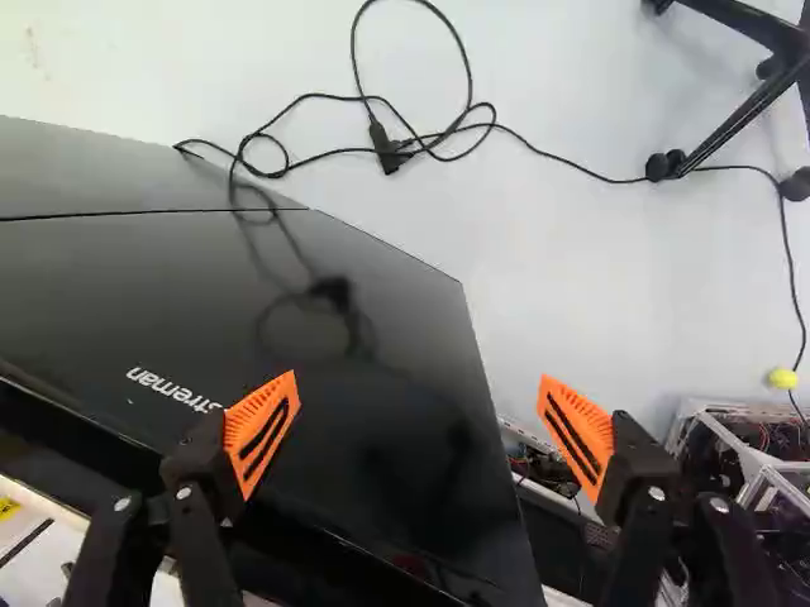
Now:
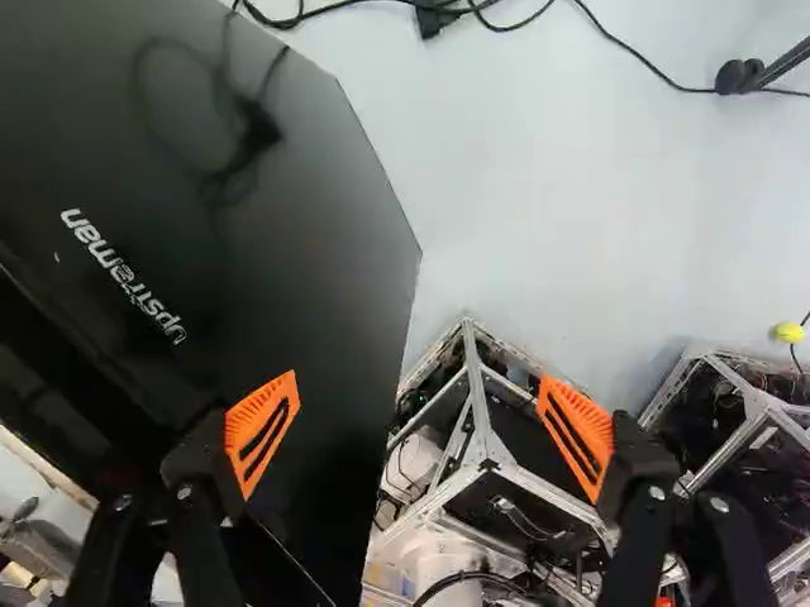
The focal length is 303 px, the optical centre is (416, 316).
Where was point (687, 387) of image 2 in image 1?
[689, 446]
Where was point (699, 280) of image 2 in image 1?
[676, 338]
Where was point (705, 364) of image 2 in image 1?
[700, 422]
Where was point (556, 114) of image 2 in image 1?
[508, 216]
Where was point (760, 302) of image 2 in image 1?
[744, 352]
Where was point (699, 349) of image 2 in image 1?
[692, 406]
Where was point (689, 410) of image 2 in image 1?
[697, 470]
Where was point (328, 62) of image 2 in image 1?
[312, 198]
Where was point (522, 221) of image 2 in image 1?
[494, 304]
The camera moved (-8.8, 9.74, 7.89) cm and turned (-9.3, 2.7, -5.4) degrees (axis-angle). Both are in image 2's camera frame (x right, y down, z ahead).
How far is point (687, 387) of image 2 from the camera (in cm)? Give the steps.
Match in image 1: (689, 446)
Lens distortion: small
With the camera's turn undone = (689, 446) rotated by (9.3, -2.7, 5.4) degrees = (640, 409)
Shift in x = 640 - 687 = -47 px
Pixels from centre = 640 - 416 = 224 px
Depth = (focal length · move right - pixels from centre · move ahead) / shift = (303 · (-8.8) - 224 · 7.89) / (-47) = (-2666.4 - 1767.36) / (-47) = -4433.76 / (-47) = 94.3 cm
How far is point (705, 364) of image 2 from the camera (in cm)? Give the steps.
Match in image 1: (700, 422)
Lens distortion: small
With the camera's turn undone = (700, 422) rotated by (9.3, -2.7, 5.4) degrees = (654, 389)
Shift in x = 654 - 705 = -51 px
Pixels from centre = 654 - 416 = 238 px
Depth = (focal length · move right - pixels from centre · move ahead) / shift = (303 · (-8.8) - 238 · 7.89) / (-51) = (-2666.4 - 1877.82) / (-51) = -4544.22 / (-51) = 89.1 cm
